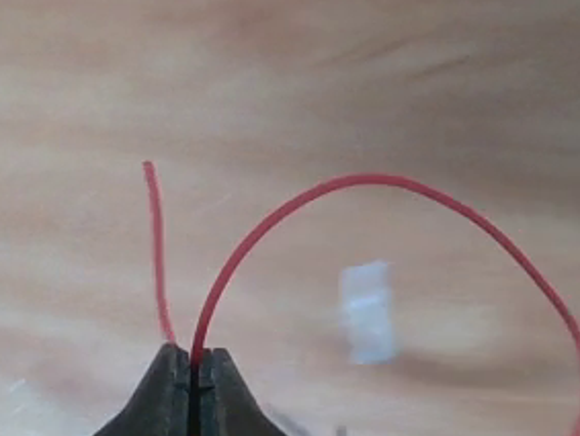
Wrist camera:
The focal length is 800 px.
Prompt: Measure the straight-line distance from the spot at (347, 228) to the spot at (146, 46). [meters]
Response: ~0.071 meters

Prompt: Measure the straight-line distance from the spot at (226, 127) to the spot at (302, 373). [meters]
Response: ~0.068 meters

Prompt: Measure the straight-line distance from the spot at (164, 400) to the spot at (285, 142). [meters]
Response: ~0.109 meters

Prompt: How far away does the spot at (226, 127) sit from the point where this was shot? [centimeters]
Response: ~21.0 centimeters

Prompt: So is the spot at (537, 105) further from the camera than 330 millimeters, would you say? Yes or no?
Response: No

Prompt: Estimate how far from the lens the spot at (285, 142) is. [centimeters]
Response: ~20.7 centimeters

